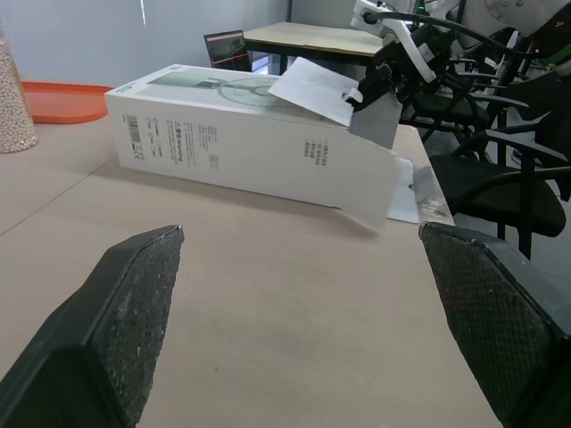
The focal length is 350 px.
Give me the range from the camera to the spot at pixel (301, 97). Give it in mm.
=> Close to 342 millimeters.
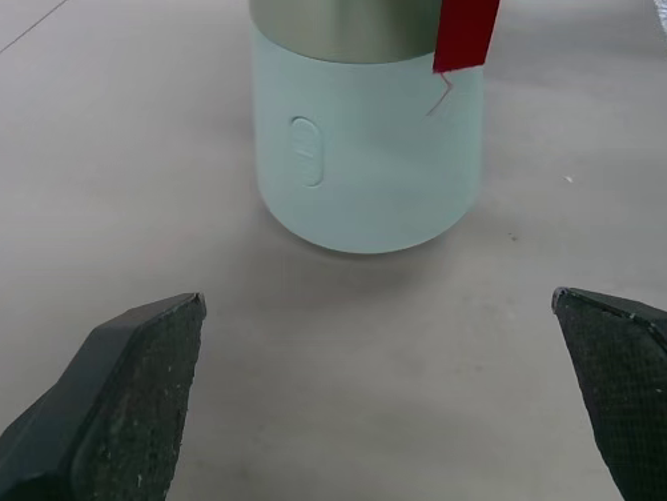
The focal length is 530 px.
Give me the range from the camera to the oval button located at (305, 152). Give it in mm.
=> Close to 157 millimeters.
